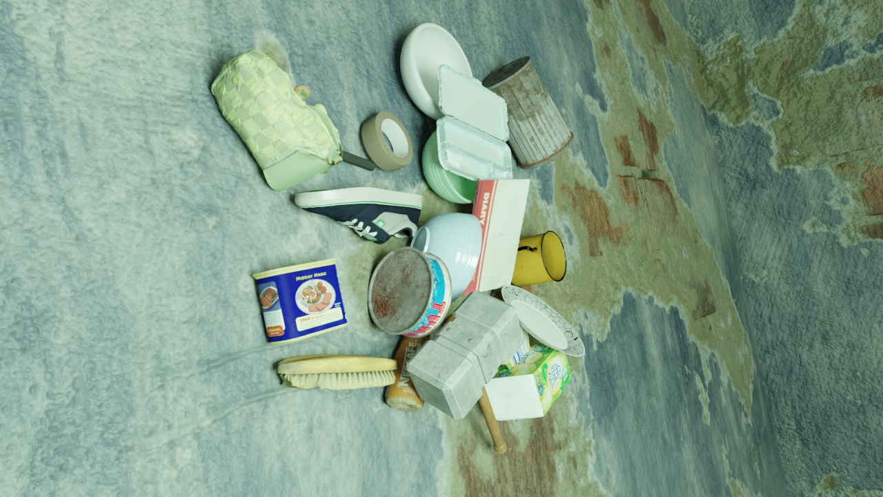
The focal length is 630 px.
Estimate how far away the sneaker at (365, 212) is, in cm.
93.0
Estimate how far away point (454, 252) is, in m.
0.971
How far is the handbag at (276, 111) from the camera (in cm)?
82.7
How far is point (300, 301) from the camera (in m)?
0.798
